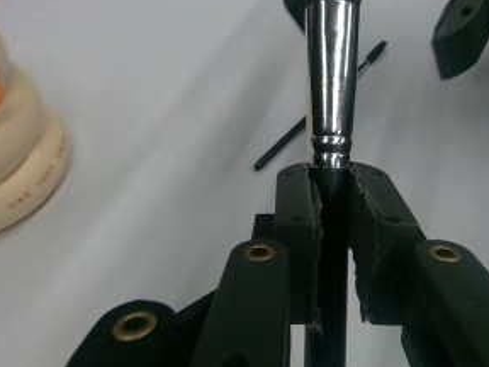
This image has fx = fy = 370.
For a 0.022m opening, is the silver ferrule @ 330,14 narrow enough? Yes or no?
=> yes
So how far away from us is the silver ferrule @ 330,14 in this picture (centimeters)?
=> about 8.7cm
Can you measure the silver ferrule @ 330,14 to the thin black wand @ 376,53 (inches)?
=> about 9.7in
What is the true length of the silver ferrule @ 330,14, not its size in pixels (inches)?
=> about 1.5in
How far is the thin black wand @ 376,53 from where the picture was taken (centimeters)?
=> about 31.6cm
